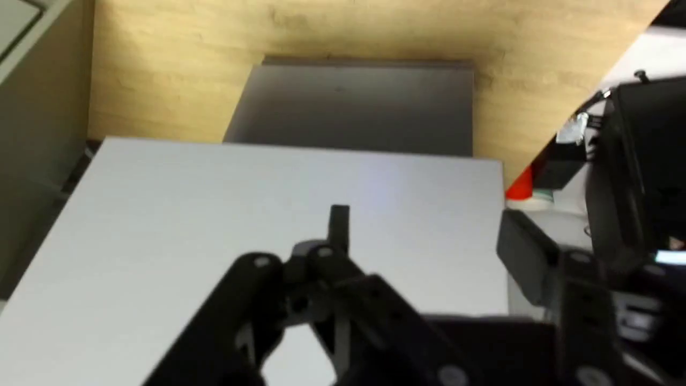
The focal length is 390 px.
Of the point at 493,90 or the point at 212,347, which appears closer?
the point at 212,347

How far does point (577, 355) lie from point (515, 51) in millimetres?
746

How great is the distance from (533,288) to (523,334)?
4.9cm

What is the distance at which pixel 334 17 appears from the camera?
719mm

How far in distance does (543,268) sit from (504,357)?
0.06m

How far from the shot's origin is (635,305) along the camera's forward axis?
0.11m

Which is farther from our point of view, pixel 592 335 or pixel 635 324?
pixel 635 324

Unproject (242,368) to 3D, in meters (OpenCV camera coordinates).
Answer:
(-0.021, 0.035, 0.079)

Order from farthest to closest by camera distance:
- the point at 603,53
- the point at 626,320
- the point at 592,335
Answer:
the point at 603,53, the point at 626,320, the point at 592,335

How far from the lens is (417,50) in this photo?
74.4 cm

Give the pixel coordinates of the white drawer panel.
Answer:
[240, 203]

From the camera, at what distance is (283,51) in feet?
2.63

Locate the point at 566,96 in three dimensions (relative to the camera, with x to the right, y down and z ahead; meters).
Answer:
(0.432, -0.193, 0.769)

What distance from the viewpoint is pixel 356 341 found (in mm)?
101

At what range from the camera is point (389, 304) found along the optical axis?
0.09m

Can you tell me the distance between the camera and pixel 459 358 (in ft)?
0.24

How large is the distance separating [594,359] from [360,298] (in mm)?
47

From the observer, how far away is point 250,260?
114mm
